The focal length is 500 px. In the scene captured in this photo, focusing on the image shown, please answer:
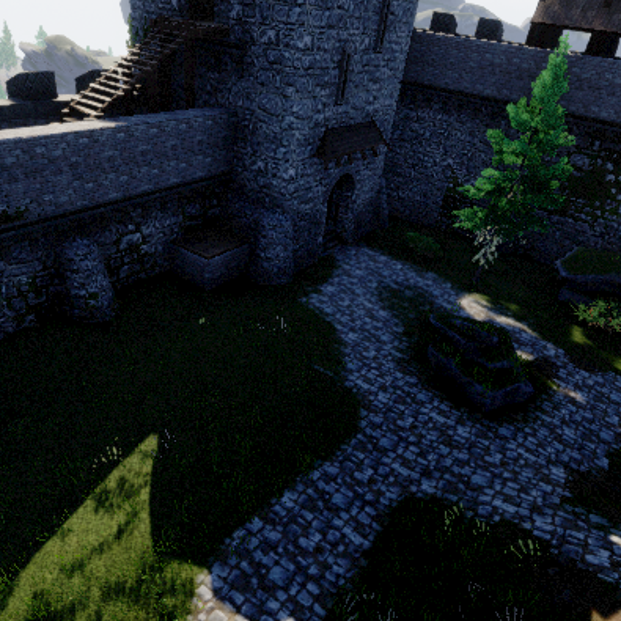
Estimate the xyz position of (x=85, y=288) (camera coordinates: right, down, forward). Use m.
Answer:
(-8.39, -0.77, 18.42)

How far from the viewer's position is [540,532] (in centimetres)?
1193

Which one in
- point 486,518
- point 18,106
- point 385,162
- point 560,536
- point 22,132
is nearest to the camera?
point 560,536

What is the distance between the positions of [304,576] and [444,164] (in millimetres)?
27657

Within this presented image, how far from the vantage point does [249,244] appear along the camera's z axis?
2387 centimetres

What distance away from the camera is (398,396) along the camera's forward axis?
17232 mm

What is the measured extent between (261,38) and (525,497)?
62.1 feet

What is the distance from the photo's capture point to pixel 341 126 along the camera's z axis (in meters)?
24.5

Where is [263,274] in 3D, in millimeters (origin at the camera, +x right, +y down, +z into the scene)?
(-2230, -1596, 23444)

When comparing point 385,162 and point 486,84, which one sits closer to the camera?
point 486,84

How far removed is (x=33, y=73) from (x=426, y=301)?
18681 mm

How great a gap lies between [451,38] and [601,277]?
51.0 feet

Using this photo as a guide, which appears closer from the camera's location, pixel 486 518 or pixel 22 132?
pixel 486 518

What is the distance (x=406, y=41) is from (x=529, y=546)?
953 inches

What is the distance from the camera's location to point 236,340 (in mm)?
19075

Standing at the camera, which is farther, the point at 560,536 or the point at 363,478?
the point at 363,478

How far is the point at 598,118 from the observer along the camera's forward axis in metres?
27.2

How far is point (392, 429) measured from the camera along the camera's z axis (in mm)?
15803

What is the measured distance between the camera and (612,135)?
27.3 meters

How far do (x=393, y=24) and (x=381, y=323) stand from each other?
46.9 ft

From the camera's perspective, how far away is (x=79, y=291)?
18.3 meters

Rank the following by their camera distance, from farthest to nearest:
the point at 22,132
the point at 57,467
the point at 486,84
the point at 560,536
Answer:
the point at 486,84, the point at 22,132, the point at 57,467, the point at 560,536

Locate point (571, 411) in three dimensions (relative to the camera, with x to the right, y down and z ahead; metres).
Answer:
(9.19, 3.63, 18.06)
